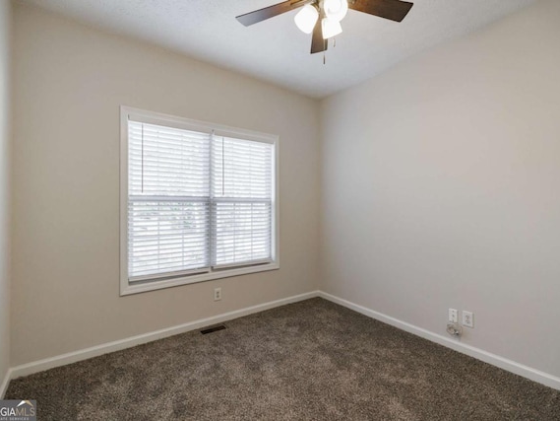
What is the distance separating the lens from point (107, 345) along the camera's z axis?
2.38 m

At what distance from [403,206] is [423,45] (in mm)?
1466

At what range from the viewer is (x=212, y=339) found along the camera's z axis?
2599mm

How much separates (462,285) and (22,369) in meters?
3.44

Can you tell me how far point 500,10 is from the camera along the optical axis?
199 centimetres

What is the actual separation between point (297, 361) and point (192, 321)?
117 cm

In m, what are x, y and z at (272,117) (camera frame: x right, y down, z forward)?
(-0.09, -1.10, 3.33)

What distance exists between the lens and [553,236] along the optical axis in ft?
6.06

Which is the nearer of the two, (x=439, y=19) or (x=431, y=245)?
(x=439, y=19)

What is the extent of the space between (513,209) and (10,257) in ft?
11.9

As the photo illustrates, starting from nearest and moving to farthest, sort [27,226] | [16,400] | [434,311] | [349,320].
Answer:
1. [16,400]
2. [27,226]
3. [434,311]
4. [349,320]

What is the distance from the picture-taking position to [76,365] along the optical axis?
2193 millimetres

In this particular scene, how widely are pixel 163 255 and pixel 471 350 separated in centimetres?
278

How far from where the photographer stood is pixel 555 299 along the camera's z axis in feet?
6.05

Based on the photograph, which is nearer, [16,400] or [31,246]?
[16,400]

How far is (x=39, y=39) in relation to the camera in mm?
2125

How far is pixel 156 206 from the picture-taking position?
2625mm

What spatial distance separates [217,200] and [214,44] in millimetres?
1452

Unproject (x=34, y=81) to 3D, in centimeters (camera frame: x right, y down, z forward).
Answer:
(-179, -95, 211)

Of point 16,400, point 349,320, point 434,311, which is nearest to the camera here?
point 16,400

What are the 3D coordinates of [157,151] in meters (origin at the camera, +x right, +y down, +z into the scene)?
(-1.12, -0.55, 2.62)

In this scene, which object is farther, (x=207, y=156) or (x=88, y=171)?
(x=207, y=156)

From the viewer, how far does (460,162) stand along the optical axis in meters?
2.33
